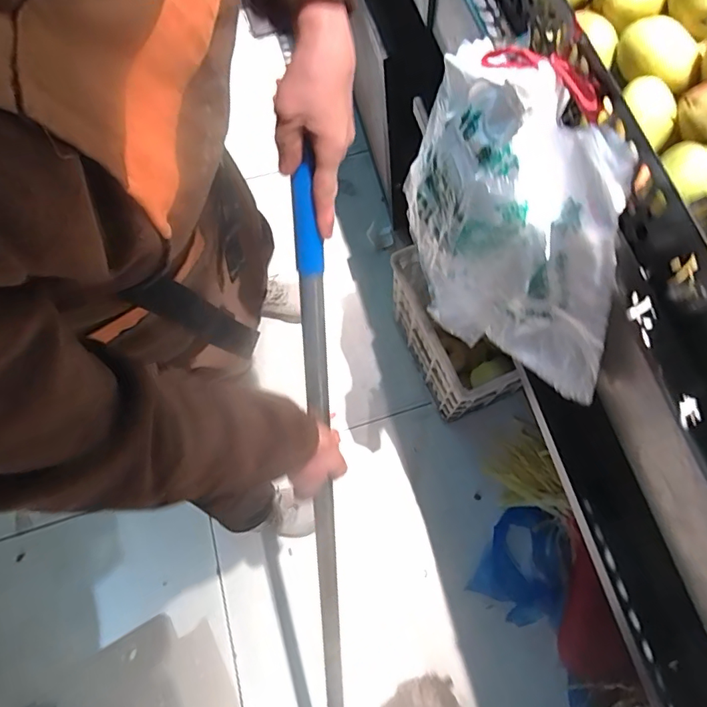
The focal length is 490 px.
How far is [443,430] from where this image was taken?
1.232 metres

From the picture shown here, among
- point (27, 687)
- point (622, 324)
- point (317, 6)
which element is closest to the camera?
point (317, 6)

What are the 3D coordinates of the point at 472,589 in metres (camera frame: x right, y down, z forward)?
(0.276, 0.533, 1.125)

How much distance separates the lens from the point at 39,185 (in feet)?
0.576

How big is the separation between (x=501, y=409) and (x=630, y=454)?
724mm

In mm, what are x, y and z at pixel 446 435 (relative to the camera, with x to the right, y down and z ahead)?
(241, 204, 1231)

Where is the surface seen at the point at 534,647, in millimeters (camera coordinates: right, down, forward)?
(400, 637, 1076)

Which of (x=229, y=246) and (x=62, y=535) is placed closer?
(x=229, y=246)

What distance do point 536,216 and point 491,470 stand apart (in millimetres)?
850

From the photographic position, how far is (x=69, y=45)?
0.188 metres

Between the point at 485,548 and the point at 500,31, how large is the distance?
1.038 m

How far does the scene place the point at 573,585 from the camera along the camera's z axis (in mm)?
1060

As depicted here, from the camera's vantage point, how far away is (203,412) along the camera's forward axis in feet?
1.279

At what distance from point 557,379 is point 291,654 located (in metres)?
0.917

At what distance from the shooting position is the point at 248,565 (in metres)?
1.172

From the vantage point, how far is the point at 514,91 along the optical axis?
47.0 cm

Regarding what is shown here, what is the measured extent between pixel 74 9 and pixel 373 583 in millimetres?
1181

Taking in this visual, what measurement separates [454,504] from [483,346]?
1.270 ft

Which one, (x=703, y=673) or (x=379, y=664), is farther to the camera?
(x=379, y=664)

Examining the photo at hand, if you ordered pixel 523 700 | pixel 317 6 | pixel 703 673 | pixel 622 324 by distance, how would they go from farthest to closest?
pixel 523 700, pixel 703 673, pixel 622 324, pixel 317 6

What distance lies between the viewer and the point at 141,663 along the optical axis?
1134 mm

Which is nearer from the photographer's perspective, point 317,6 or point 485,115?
point 317,6

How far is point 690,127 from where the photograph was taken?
1.293 ft
